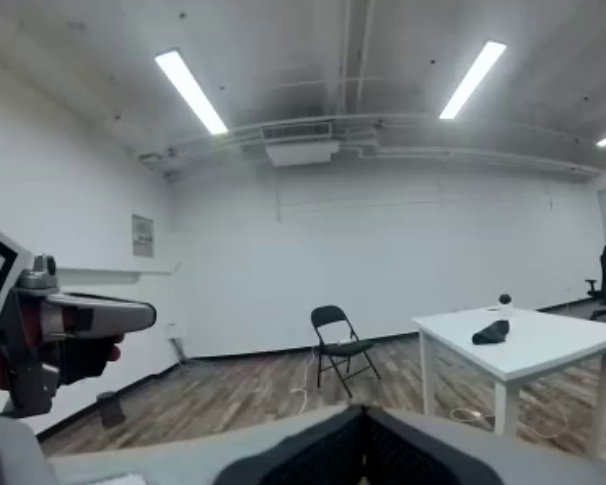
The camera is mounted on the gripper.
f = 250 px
> How far is the cloth @ (494, 334) from where the picture was taken?
Roughly 0.59m
> Tell me the distance from the viewpoint to the spot at (443, 353).
Roughly 2.19m
> What's the distance between the spot at (210, 158) and the cloth @ (494, 334)?
Roughly 4.08m
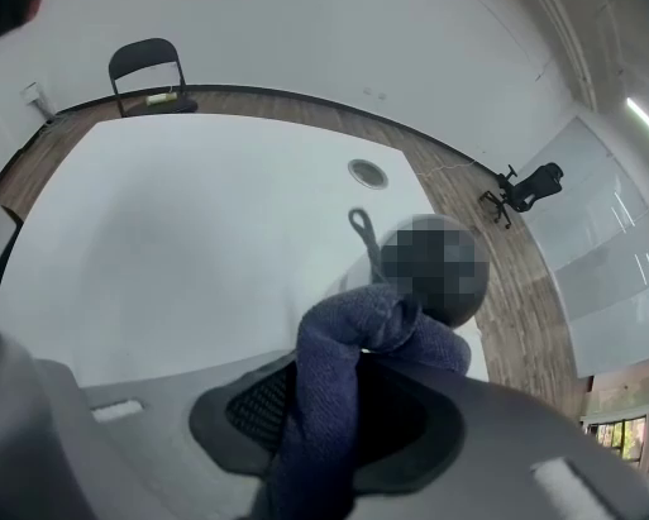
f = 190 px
> How far is the spot at (404, 136) from where the picture was taken?
Roughly 2.21m
> Tell me the distance from the viewpoint to the spot at (209, 216).
Roughly 0.16m
> What's the distance between the spot at (404, 136) and the spot at (457, 168)?
Roughly 0.92m
